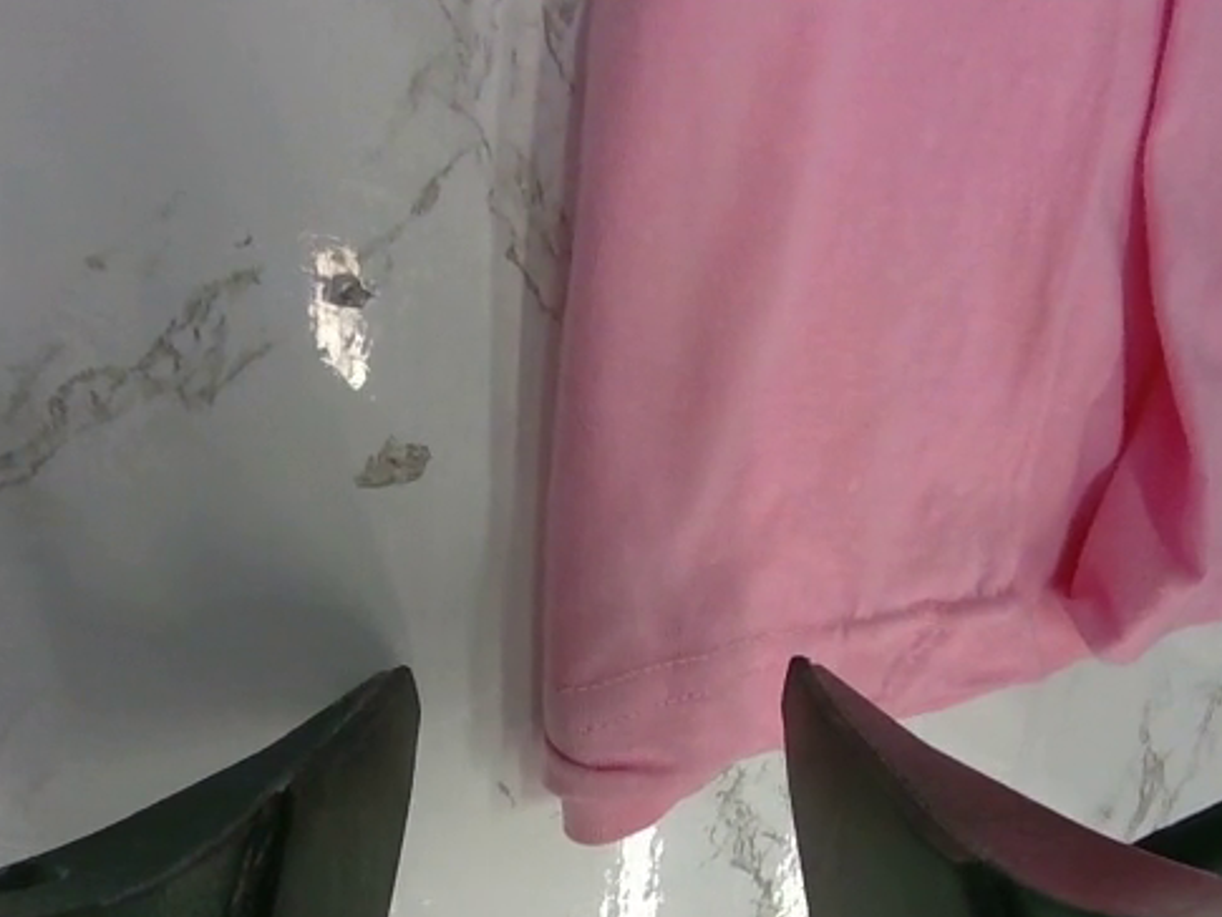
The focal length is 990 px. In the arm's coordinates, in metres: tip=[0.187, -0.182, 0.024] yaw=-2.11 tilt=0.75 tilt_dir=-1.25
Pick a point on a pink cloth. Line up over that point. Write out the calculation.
Pink cloth: at (983, 270)
Spot straight below the gripper: (573, 680)
Error right in the picture ≈ 0.093 m
Error up in the picture ≈ 0.059 m
Picture right, in the arm's axes = (cos(yaw), sin(yaw)) = (cos(-2.11), sin(-2.11)) = (-0.513, -0.858)
Picture up, in the arm's axes = (-sin(yaw), cos(yaw)) = (0.858, -0.513)
Move = error right × picture right + error up × picture up = 0.093 × (-0.513, -0.858) + 0.059 × (0.858, -0.513) = (0.003, -0.110) m
Goal = tip + move = (0.187, -0.182) + (0.003, -0.110) = (0.190, -0.292) m
Length of the move = √(0.003² + (-0.110)²) = 0.110 m
Lined up already (within 0.02 m)? 0.110 ≥ 0.02, so no
